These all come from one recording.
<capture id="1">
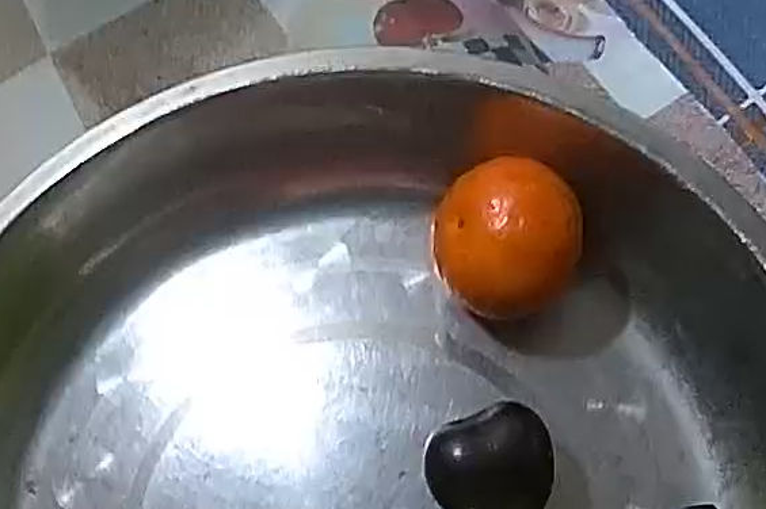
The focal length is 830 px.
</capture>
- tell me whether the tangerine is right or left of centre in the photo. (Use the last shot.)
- right
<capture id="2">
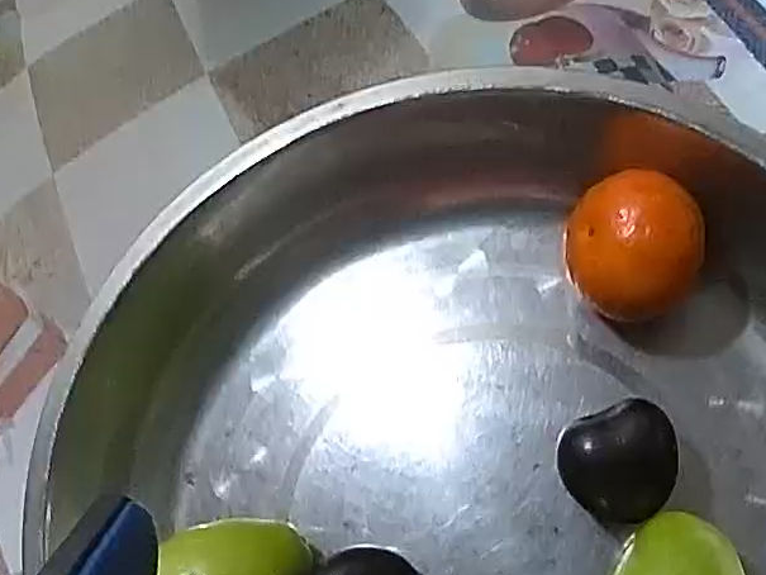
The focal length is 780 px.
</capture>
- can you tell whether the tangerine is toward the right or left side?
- right
